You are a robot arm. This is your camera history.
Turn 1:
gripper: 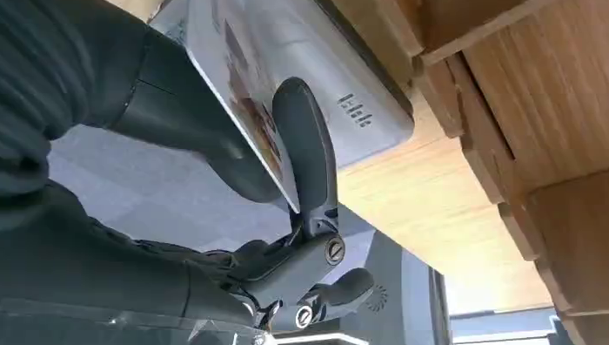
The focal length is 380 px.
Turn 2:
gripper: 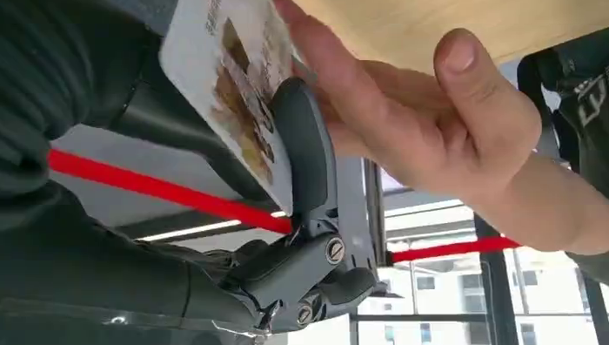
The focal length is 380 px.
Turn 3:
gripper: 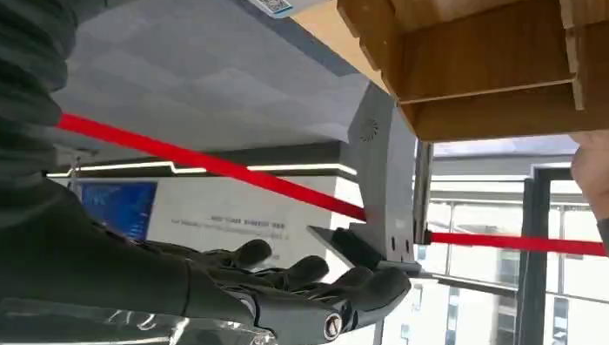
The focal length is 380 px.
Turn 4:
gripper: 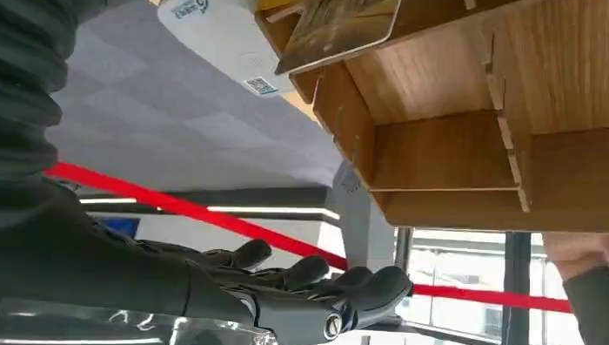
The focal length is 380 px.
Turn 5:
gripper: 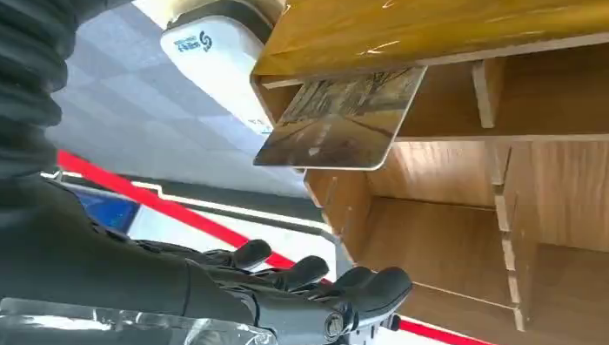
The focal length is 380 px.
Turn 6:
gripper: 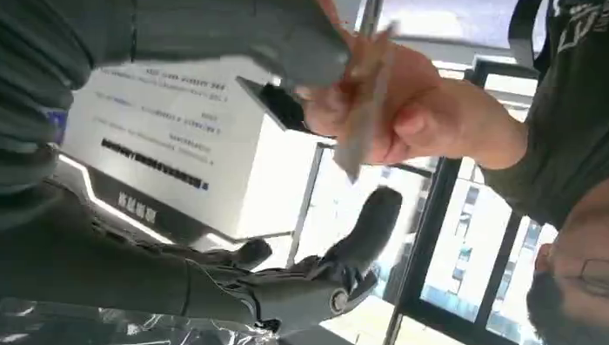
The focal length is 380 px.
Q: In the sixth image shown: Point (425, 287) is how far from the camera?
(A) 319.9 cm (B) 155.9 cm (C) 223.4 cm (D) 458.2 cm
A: (A)
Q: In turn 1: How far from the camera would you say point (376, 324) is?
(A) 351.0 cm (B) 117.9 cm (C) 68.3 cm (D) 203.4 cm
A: (B)
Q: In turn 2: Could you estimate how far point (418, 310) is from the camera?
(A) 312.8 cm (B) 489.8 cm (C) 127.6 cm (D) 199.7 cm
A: (A)
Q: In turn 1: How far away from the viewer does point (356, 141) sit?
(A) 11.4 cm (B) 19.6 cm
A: (B)
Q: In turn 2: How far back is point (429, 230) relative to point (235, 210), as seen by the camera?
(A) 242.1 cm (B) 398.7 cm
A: (A)
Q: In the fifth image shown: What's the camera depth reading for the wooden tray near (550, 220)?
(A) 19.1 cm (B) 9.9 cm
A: (A)
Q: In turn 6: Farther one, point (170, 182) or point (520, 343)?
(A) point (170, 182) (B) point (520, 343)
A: (A)
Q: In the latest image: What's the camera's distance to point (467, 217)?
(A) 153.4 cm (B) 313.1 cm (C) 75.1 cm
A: (B)
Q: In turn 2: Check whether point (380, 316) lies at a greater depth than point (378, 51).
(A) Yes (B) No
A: (A)
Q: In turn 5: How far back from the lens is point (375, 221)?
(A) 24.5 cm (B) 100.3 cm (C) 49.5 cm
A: (A)
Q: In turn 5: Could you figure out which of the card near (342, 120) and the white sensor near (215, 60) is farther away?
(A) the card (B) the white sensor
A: (B)
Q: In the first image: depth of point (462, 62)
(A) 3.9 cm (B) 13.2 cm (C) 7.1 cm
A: (B)
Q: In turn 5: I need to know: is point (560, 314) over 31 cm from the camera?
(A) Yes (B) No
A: (B)
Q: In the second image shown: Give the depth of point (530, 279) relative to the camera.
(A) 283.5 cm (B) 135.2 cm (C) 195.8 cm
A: (A)
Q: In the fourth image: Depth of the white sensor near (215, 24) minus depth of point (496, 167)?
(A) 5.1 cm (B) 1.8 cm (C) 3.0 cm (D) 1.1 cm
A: (A)
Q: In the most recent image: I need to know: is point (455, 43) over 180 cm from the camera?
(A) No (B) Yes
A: (B)
